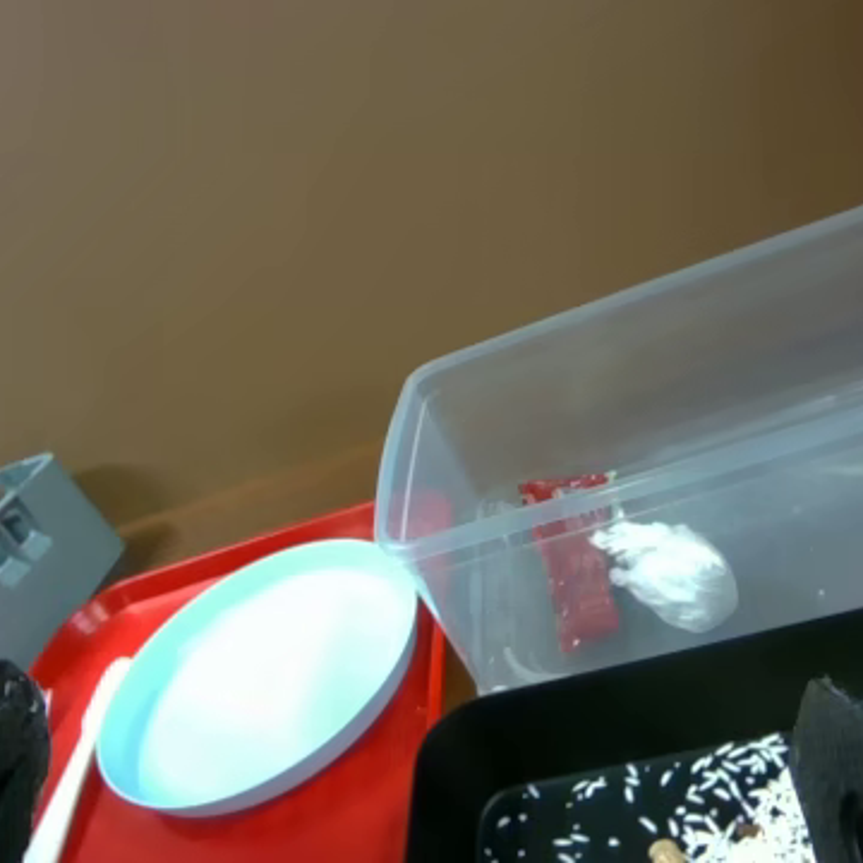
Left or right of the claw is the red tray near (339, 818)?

For the red tray near (339, 818), it's left.

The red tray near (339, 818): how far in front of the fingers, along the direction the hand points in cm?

The red tray near (339, 818): 15.3 cm.

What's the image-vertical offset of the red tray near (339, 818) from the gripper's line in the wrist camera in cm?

Nudge it 20.9 cm down.

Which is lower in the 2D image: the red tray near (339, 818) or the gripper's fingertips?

The red tray near (339, 818) is lower in the 2D image.

